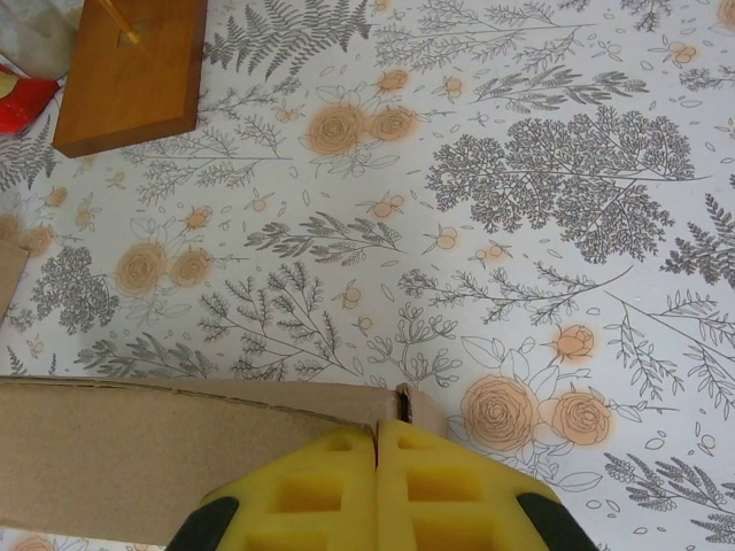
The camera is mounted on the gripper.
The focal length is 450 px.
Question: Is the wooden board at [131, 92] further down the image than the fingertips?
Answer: no

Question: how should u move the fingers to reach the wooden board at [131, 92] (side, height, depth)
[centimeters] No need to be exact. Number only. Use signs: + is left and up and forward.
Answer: +19, +5, +32

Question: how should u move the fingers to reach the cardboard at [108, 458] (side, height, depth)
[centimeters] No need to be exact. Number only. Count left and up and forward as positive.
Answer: +7, -2, +2

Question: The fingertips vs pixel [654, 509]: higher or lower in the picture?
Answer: higher

